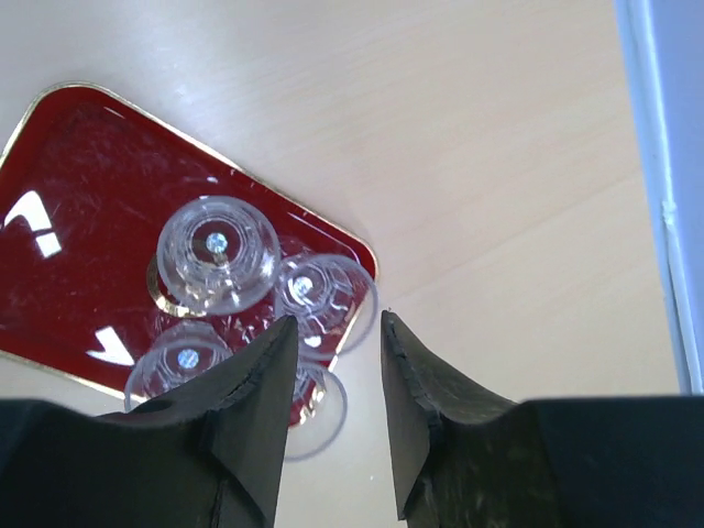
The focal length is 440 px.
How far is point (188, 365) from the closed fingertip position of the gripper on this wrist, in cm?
18.0

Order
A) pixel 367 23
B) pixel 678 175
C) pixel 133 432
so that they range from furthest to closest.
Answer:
pixel 678 175
pixel 367 23
pixel 133 432

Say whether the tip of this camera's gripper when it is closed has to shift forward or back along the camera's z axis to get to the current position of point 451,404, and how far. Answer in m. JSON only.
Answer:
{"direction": "back", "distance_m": 0.077}

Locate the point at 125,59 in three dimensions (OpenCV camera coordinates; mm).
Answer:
(-136, -124, 257)

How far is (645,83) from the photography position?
0.409 meters

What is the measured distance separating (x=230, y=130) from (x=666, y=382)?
0.541 meters

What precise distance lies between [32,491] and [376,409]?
348 mm

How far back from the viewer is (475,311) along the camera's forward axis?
38.1 cm

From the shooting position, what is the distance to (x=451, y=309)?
371 millimetres

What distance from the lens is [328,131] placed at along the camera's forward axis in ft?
1.008

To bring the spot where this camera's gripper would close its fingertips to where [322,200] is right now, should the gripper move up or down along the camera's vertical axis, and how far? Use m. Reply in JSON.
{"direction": "up", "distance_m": 0.067}

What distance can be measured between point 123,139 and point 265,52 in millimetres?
106

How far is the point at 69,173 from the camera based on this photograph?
254 mm

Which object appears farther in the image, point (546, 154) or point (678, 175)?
point (678, 175)

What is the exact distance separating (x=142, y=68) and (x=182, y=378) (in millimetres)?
196

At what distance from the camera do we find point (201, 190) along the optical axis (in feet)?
0.926

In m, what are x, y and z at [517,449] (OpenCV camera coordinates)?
(0.013, 0.014, 0.034)

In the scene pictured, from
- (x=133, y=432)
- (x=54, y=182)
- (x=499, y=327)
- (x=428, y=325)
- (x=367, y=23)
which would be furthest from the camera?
(x=499, y=327)

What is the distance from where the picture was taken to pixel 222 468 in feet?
0.209

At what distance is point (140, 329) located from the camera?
0.284m

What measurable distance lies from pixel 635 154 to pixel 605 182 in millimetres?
46

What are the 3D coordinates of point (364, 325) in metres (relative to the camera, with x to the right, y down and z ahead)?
(0.008, 0.045, 0.342)

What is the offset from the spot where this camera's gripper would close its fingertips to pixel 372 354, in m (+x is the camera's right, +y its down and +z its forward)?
(0.020, 0.051, 0.202)

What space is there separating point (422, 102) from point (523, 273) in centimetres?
17.6

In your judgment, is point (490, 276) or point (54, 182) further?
point (490, 276)

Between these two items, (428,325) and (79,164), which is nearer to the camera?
(79,164)

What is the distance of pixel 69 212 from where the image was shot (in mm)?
258
